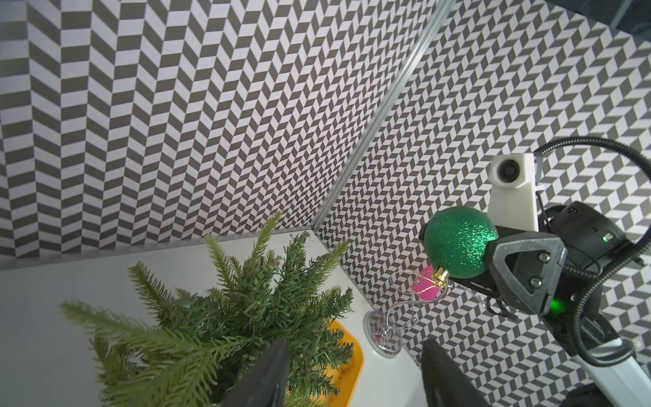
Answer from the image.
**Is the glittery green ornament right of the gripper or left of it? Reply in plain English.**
Should be right.

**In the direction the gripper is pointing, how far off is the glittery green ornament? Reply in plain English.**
3.5 inches in the pointing direction.

